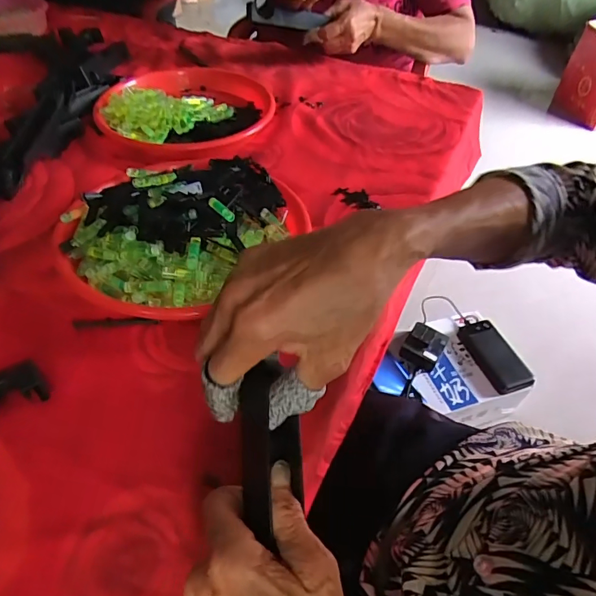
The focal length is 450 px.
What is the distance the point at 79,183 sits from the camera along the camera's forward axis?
571 mm

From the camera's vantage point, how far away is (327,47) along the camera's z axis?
31.63 inches

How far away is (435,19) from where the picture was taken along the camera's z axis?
89.0 cm

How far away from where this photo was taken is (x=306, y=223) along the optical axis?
0.512m

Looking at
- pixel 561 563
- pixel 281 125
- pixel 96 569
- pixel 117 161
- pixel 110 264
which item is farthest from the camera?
pixel 281 125

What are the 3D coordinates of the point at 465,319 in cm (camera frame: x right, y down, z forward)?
(35.8, 4.6, 96.1)

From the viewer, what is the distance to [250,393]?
0.906 ft

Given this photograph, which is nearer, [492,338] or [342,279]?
[342,279]

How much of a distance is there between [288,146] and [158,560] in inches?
20.18

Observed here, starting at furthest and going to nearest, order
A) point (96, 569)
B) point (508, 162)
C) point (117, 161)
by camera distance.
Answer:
1. point (508, 162)
2. point (117, 161)
3. point (96, 569)

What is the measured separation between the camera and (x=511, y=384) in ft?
2.694

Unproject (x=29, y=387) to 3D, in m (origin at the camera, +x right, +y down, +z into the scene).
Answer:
(-0.213, 0.071, 0.355)

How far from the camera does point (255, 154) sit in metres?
0.614

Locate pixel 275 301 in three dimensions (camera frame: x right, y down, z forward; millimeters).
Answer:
(-11, 2, 219)

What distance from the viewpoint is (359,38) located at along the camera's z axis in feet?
2.702

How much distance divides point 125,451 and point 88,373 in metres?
0.082

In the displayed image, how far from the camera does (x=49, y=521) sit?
0.306 meters

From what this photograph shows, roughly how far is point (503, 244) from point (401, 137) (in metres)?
0.402

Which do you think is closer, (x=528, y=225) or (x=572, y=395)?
(x=528, y=225)

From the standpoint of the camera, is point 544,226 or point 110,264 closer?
point 544,226

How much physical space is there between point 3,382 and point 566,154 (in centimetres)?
230.9

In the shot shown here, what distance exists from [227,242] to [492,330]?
26.07 inches

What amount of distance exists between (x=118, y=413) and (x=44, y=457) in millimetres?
58
